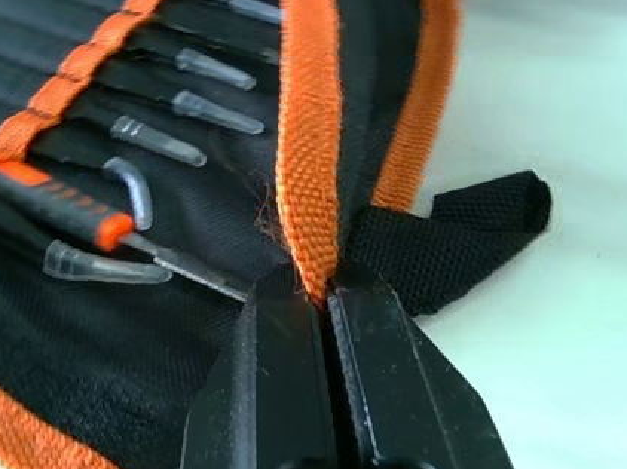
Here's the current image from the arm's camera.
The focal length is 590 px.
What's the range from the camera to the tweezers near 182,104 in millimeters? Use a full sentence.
The camera's distance to the tweezers near 182,104 comes out to 148 millimetres.
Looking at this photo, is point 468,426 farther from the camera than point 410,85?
nope
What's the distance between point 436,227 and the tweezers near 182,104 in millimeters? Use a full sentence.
The distance of point 436,227 from the tweezers near 182,104 is about 71 millimetres.
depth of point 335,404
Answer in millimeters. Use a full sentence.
From the lens, point 335,404 is about 68 millimetres away.
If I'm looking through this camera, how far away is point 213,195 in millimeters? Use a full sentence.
The photo places point 213,195 at a depth of 136 millimetres.
